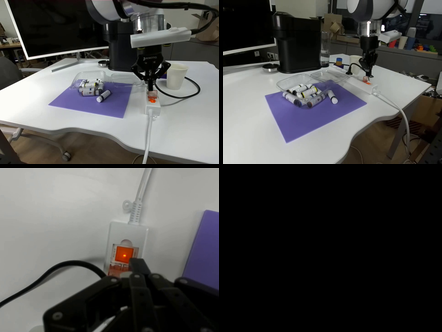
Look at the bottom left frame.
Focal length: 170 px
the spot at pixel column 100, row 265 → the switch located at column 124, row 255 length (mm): 58
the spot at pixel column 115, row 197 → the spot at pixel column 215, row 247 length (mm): 159
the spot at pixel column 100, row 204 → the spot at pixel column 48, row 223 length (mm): 84
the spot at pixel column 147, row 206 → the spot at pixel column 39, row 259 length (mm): 182
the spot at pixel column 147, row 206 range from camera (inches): 9.3
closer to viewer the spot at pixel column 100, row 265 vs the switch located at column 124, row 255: switch located at column 124, row 255
